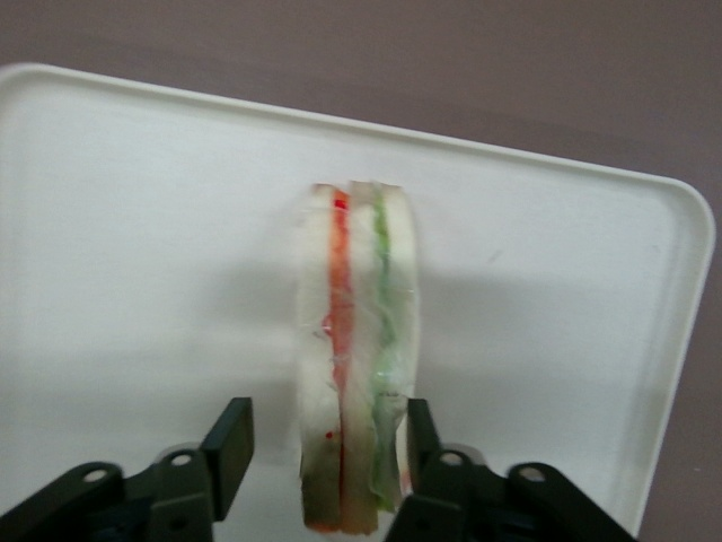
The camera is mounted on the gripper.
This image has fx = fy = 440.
Relative to the jaws, the side-to-side position of the tray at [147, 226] is 3.7 in left.
For the arm to point straight at the sandwich, its up/down shift in the gripper's own frame is 1.0 in up.
Compared with the fingertips, the sandwich sits off to the side by 0.4 in right.
